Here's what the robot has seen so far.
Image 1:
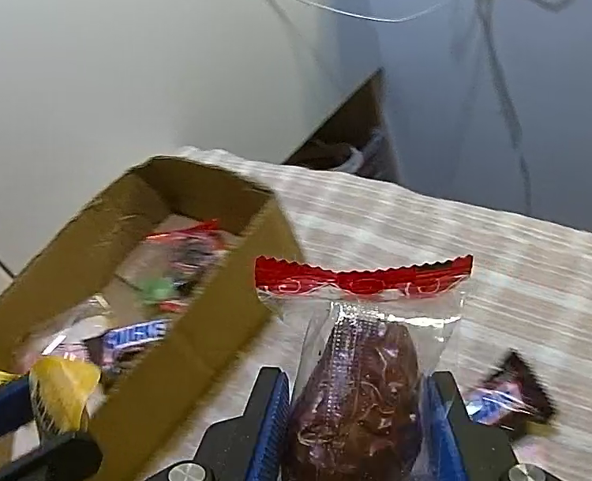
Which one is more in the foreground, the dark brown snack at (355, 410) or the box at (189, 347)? dark brown snack
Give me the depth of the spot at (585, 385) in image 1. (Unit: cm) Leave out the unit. 20.4
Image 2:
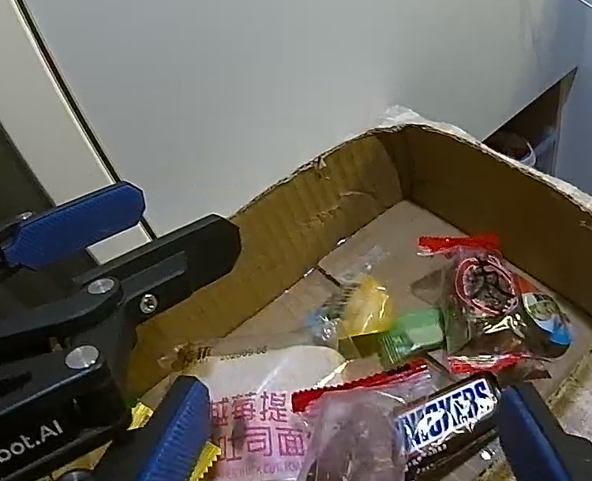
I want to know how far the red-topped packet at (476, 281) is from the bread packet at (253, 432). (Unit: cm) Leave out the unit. 12.2
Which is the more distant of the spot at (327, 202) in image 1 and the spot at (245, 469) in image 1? spot at (327, 202) in image 1
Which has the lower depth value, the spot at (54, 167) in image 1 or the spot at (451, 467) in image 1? spot at (451, 467) in image 1
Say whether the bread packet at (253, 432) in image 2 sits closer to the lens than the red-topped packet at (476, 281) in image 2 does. yep
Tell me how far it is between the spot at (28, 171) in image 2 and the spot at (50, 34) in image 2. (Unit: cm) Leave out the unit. 7.7
